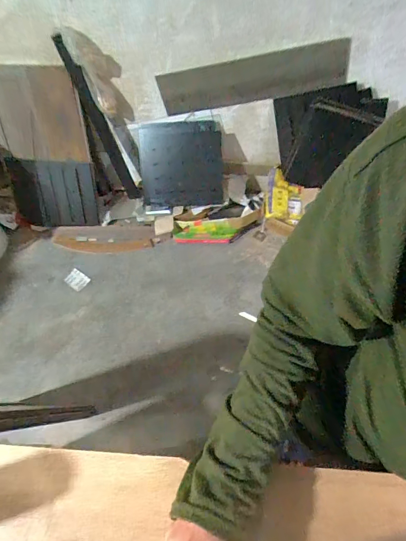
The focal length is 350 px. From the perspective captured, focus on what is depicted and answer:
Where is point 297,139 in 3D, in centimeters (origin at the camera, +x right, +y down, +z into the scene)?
(39.3, -54.8, 146.2)

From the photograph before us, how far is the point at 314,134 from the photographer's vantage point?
146.9 centimetres

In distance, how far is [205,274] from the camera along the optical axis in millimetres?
1567

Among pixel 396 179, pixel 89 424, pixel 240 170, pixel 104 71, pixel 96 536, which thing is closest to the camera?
pixel 396 179

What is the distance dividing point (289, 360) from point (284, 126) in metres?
1.345

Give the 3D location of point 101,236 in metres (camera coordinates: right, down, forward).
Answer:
(-0.475, -0.160, 1.644)

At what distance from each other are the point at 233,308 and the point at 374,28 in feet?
3.630

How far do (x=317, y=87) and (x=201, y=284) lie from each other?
0.927 m

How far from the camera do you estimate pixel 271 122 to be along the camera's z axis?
1.495 metres

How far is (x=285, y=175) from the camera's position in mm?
1531

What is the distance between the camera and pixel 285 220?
1507 mm

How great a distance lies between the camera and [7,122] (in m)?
1.510

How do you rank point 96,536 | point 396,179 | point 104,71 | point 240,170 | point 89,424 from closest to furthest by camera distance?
point 396,179 → point 96,536 → point 89,424 → point 104,71 → point 240,170

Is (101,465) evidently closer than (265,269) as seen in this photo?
Yes

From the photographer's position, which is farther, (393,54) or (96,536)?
(393,54)

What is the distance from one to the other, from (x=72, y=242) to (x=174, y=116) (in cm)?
71.6

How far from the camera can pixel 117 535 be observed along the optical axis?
1.217 ft

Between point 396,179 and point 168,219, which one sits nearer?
point 396,179

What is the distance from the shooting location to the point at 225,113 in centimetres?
144.7

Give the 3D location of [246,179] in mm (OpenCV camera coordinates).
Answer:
(202, -422, 1616)

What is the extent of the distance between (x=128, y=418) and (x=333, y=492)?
0.994 meters

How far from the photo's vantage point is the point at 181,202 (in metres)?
1.777

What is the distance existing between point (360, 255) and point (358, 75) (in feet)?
4.307
